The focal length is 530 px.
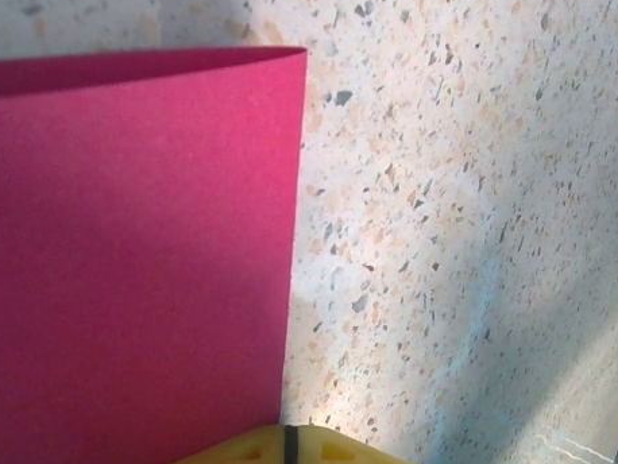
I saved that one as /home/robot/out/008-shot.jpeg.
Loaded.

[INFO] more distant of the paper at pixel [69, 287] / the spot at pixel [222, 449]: the spot at pixel [222, 449]
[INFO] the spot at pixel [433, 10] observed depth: 9.4 cm
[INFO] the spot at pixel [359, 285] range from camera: 9.9 cm
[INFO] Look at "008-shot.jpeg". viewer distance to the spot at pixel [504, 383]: 18.2 cm
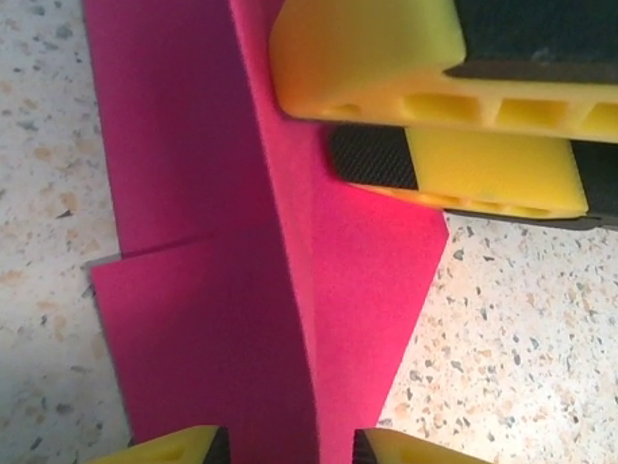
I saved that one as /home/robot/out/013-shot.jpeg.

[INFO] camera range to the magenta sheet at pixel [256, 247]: 11.2 cm
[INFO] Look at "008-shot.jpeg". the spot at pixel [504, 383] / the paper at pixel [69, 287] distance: 16.6 cm
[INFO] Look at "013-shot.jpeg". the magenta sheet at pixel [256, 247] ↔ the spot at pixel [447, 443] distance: 7.2 cm
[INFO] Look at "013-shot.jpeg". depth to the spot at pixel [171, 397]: 10.1 cm
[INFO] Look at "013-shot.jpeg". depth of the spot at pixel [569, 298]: 17.4 cm
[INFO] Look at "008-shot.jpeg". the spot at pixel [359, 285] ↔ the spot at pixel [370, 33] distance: 4.4 cm
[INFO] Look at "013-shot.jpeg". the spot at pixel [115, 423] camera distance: 9.8 cm
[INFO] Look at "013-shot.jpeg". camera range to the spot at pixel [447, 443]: 13.3 cm
